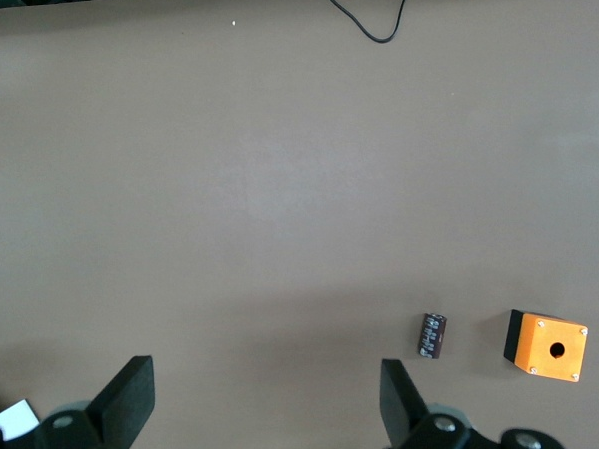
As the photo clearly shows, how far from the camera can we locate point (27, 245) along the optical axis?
23.36 inches

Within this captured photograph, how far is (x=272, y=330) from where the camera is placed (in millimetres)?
591

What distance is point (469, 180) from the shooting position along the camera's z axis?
0.589 m

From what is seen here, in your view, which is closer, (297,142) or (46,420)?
(46,420)

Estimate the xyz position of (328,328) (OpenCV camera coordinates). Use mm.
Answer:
(44, 159, 591)

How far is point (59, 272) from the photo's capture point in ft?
1.946

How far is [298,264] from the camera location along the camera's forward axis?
591mm

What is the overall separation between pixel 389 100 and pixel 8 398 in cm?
75.0

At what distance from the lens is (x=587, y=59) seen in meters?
0.588

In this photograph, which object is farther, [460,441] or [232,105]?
[232,105]

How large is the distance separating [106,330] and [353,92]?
52.8 cm

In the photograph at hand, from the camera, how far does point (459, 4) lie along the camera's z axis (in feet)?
1.933

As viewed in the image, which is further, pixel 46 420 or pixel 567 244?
pixel 567 244

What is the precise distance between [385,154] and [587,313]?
39.3 cm

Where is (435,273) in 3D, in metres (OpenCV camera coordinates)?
(0.207, 0.075, 0.590)

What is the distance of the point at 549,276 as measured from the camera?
0.589 metres

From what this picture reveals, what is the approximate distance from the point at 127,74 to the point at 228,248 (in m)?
0.311

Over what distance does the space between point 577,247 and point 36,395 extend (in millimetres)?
867

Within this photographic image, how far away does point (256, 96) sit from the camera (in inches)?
23.27

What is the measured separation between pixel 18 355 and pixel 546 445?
72.3 centimetres

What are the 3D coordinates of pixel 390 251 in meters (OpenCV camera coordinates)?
(0.138, 0.041, 0.590)
